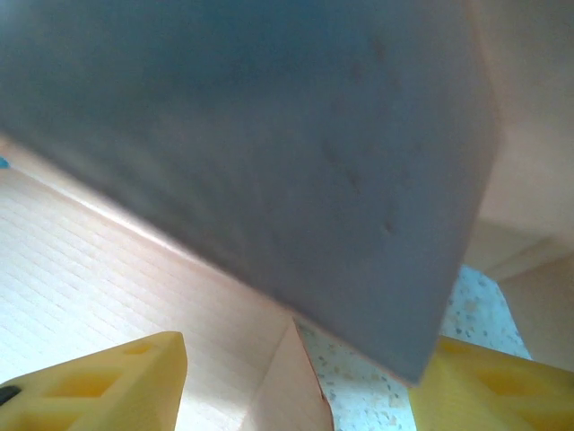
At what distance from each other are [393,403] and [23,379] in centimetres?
10.5

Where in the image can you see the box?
[270, 153]

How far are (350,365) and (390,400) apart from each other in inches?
0.66

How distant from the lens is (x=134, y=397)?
66 mm

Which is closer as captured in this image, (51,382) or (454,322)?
(51,382)

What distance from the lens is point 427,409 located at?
0.260 feet

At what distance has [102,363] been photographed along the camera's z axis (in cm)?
7.3

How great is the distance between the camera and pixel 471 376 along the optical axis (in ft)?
0.22

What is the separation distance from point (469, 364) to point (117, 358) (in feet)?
0.24

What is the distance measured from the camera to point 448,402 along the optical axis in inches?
2.70

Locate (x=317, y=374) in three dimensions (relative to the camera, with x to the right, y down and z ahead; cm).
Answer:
(1.1, 5.6, 12.5)

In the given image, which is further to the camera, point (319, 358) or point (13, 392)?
point (319, 358)

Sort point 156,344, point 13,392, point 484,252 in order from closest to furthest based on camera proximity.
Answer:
point 13,392, point 156,344, point 484,252

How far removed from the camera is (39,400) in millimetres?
60

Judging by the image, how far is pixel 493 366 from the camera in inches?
2.77

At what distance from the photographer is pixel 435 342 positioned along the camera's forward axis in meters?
0.08

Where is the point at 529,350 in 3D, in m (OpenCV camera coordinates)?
(0.076, 0.041, 0.109)

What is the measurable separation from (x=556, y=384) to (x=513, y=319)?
2.16 inches
